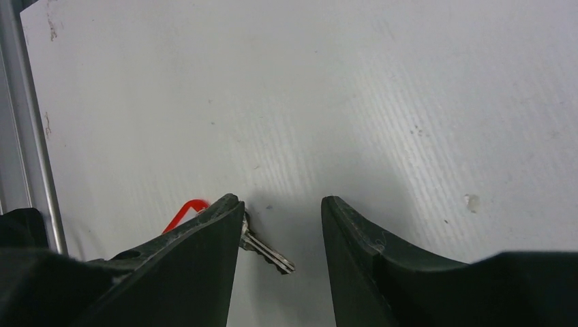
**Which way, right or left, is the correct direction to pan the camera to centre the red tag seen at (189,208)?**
left

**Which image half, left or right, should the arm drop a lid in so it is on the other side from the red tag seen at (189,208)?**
right

